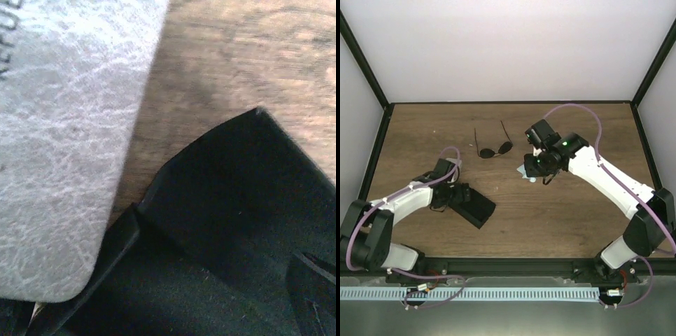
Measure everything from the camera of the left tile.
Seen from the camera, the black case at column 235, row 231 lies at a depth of 11 cm.
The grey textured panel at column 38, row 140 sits 6 cm from the camera.
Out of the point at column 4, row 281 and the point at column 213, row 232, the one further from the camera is the point at column 213, row 232.
